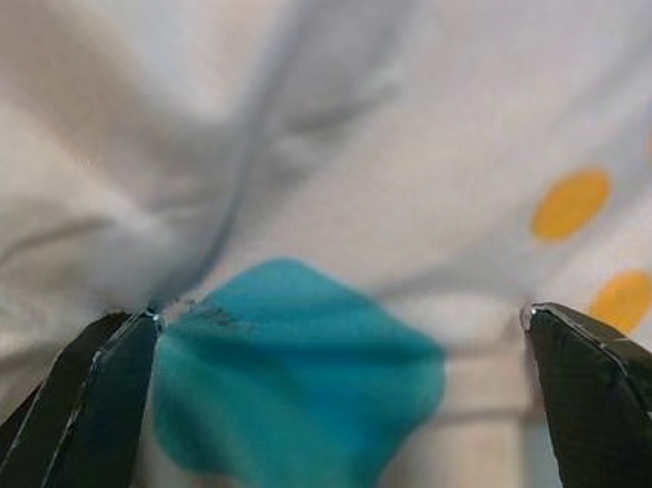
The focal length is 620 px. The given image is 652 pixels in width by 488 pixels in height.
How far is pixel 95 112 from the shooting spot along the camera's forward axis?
81mm

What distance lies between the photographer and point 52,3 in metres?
0.072

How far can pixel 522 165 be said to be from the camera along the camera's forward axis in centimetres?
11.1

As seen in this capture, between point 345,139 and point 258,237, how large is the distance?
0.022 metres

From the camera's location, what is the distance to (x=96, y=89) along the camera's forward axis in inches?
3.09

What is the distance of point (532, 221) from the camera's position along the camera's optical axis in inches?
4.52

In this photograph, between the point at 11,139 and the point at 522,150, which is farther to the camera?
the point at 522,150

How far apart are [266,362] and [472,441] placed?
0.136ft

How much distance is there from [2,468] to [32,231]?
0.032m

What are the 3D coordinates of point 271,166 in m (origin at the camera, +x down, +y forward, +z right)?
(-0.012, 0.098, -0.009)

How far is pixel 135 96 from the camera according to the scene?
79mm

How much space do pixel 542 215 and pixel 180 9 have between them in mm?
73

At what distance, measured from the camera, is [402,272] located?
11.1 centimetres

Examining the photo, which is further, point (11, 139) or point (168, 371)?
point (168, 371)

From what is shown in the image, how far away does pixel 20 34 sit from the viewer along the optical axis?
0.241 ft

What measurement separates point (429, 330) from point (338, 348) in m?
0.017

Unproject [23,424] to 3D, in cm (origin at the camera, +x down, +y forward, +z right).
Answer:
(2.2, 7.3, -3.7)

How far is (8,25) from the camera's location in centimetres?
7.3

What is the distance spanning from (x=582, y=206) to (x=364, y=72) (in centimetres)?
5.2

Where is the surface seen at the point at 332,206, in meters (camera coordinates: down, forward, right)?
(-0.006, 0.106, 0.001)

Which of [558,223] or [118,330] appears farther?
[558,223]
